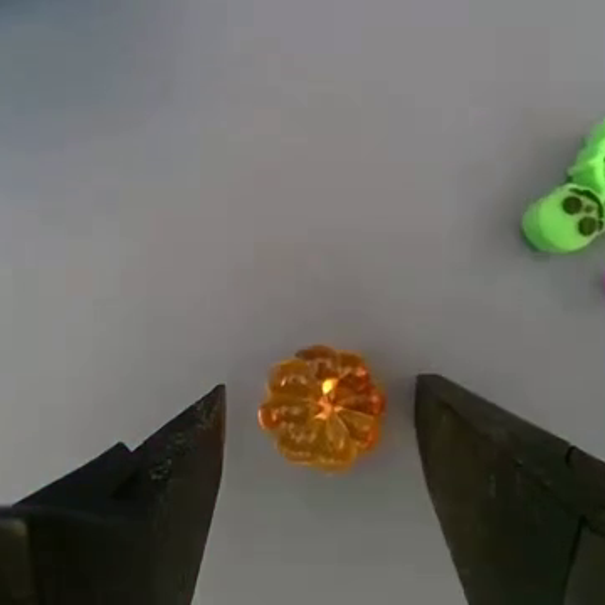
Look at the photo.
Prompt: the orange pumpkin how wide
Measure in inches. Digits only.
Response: 0.8

